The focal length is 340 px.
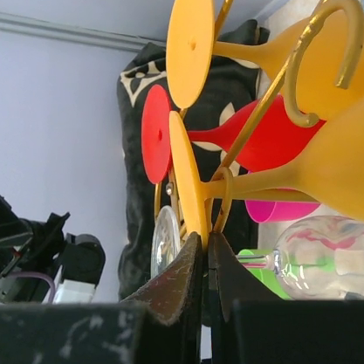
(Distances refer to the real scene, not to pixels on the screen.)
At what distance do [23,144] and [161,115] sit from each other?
0.690 metres

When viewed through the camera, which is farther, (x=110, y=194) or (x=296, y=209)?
(x=110, y=194)

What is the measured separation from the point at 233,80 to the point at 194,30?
570 mm

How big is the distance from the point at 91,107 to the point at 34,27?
21.1 cm

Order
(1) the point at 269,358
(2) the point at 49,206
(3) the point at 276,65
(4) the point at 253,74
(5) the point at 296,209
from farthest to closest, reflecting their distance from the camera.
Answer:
(2) the point at 49,206, (4) the point at 253,74, (5) the point at 296,209, (3) the point at 276,65, (1) the point at 269,358

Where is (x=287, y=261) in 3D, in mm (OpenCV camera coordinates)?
(73, 55, 230)

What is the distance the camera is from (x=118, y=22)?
828 millimetres

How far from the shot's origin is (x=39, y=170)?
0.856 m

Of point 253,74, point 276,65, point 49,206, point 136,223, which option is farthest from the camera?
point 49,206

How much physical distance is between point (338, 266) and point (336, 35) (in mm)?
151

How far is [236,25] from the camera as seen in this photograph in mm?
815

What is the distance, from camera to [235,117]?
294 millimetres

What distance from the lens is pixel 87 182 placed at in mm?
889

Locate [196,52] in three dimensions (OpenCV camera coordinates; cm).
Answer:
(0.8, -7.4, 19.7)

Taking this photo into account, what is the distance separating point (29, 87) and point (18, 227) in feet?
1.684

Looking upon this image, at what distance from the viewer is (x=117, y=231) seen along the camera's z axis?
91.2 cm

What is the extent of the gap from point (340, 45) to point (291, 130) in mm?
84

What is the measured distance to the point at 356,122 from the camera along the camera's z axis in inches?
4.52

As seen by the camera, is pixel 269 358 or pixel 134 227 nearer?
pixel 269 358

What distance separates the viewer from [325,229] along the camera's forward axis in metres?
0.234

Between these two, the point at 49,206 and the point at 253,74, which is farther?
the point at 49,206

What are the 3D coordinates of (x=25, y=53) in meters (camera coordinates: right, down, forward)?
(-0.366, -0.300, 0.845)

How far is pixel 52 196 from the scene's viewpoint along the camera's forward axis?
865 millimetres
